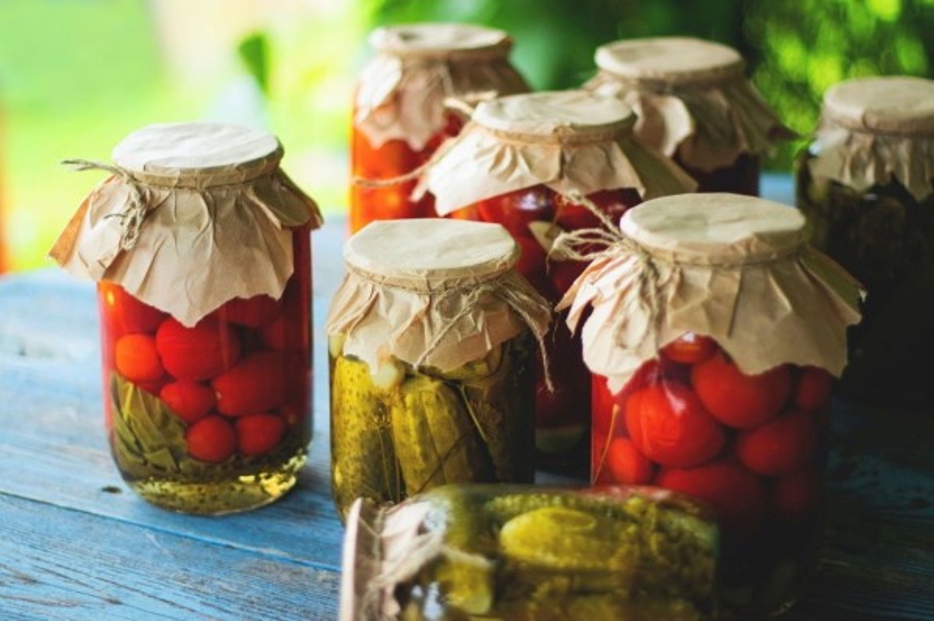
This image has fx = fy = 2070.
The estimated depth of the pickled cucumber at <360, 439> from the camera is 0.967 m.
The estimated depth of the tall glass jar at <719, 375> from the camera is 0.883 m.
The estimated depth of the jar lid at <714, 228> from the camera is 0.898 m.
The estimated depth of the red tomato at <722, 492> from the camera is 0.903 m.
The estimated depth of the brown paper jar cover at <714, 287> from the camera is 0.878 m.
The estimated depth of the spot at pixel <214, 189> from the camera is 0.987 m.
